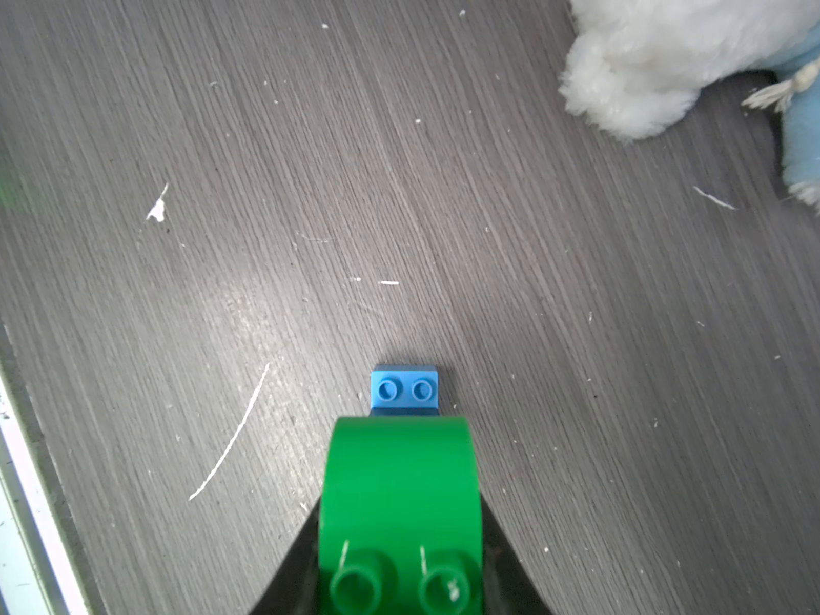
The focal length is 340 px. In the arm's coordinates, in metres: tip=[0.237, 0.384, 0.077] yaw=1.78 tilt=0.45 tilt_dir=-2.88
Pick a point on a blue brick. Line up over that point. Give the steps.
Blue brick: pixel (404, 390)
Going straight down, the gripper lands at: (409, 506)
Error right in the image ~ -0.004 m
Error up in the image ~ 0.016 m
Image right, in the arm's axes = (cos(yaw), sin(yaw)) = (cos(1.78), sin(1.78)) = (-0.208, 0.978)
Image up, in the arm's axes = (-sin(yaw), cos(yaw)) = (-0.978, -0.208)
Move = error right * image right + error up * image up = -0.004 * (-0.208, 0.978) + 0.016 * (-0.978, -0.208) = (-0.015, -0.007) m
Goal = tip + move = (0.237, 0.384) + (-0.015, -0.007) = (0.222, 0.377) m
Length of the move = sqrt((-0.015)**2 + (-0.007)**2) = 0.017 m
Already lined up (within 0.02 m)? 0.017 < 0.02, so yes
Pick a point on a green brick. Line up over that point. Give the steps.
Green brick: pixel (402, 478)
Going straight down, the gripper lands at: (409, 506)
Error right in the image ~ -0.001 m
Error up in the image ~ 0.019 m
Image right, in the arm's axes = (cos(yaw), sin(yaw)) = (cos(1.78), sin(1.78)) = (-0.208, 0.978)
Image up, in the arm's axes = (-sin(yaw), cos(yaw)) = (-0.978, -0.208)
Move = error right * image right + error up * image up = -0.001 * (-0.208, 0.978) + 0.019 * (-0.978, -0.208) = (-0.018, -0.005) m
Goal = tip + move = (0.237, 0.384) + (-0.018, -0.005) = (0.219, 0.379) m
Length of the move = sqrt((-0.018)**2 + (-0.005)**2) = 0.019 m
Already lined up (within 0.02 m)? 0.019 < 0.02, so yes
